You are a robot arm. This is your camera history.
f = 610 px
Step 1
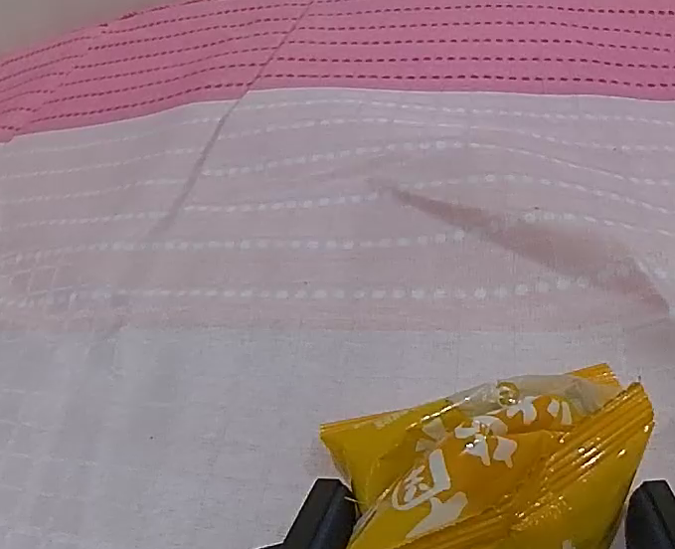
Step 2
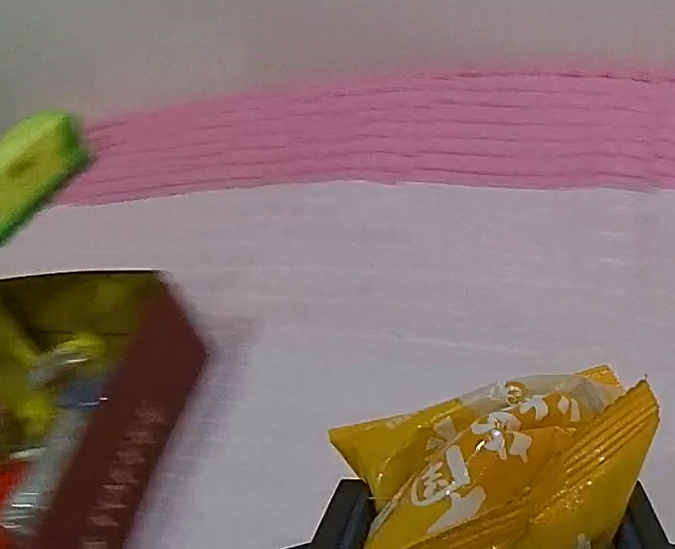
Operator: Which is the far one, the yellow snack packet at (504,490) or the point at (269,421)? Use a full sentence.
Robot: Comparing the point at (269,421) and the yellow snack packet at (504,490), the more distant object is the point at (269,421).
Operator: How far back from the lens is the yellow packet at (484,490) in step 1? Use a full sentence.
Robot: Along the camera's viewing axis, the yellow packet at (484,490) in step 1 is 8.7 centimetres out.
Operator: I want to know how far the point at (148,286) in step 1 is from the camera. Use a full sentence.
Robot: The estimated depth of the point at (148,286) in step 1 from the camera is 18.5 centimetres.
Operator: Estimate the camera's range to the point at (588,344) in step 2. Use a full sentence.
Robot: The camera sees the point at (588,344) in step 2 at a depth of 23.0 centimetres.
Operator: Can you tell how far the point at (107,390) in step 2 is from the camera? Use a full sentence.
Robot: The depth at the point at (107,390) in step 2 is 23.8 centimetres.
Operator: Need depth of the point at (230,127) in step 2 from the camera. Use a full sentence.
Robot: The depth of the point at (230,127) in step 2 is 49.6 centimetres.
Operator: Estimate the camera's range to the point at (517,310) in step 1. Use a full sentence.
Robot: From where the picture was taken, the point at (517,310) in step 1 is about 14.9 centimetres away.
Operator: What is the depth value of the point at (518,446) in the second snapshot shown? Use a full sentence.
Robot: The camera sees the point at (518,446) in the second snapshot shown at a depth of 9.3 centimetres.
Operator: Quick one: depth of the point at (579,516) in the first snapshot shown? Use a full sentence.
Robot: The range from the camera to the point at (579,516) in the first snapshot shown is 8.6 centimetres.
